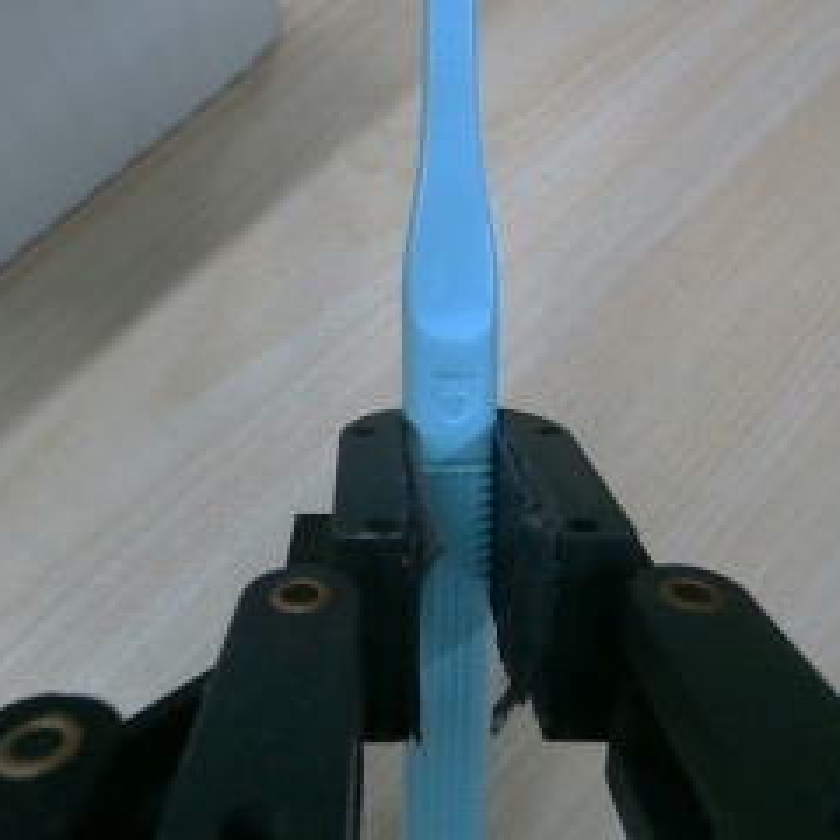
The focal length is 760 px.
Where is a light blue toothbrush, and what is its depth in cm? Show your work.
Pixel: (453, 250)
Edge pixels: (411, 419), (495, 419)
Size in pixels = 495 - 411 = 84 px
Real size ≈ 1.0 cm
Distance = focal length * real size / size in pixels = 760 * 1.0 / 84 = 9.0 cm
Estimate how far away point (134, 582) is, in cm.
15.6
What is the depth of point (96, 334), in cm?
17.5
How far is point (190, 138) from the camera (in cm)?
19.3
